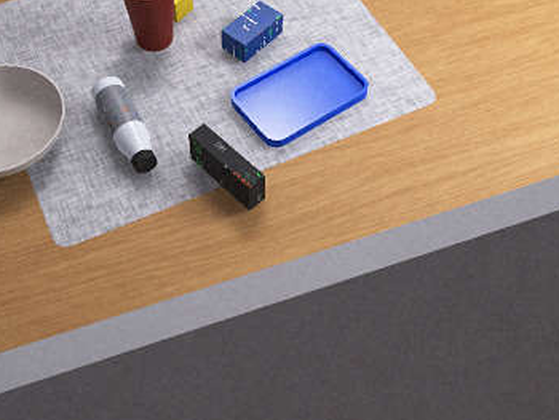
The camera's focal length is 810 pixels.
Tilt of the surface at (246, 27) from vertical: 90 deg
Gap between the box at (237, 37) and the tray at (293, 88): 3.8 centimetres
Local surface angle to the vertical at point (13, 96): 56 deg
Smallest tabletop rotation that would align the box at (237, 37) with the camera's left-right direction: 49 deg
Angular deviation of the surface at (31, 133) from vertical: 86 deg
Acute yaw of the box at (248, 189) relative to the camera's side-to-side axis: 45 deg
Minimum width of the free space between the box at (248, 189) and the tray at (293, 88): 6.0 centimetres
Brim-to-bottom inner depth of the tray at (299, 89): 1.0 centimetres
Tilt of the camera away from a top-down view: 32 deg
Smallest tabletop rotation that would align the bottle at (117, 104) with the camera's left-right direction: 62 deg
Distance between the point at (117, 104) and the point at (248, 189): 21.0 centimetres
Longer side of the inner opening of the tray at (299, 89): 15.6 centimetres
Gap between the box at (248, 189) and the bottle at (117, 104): 4.3 centimetres
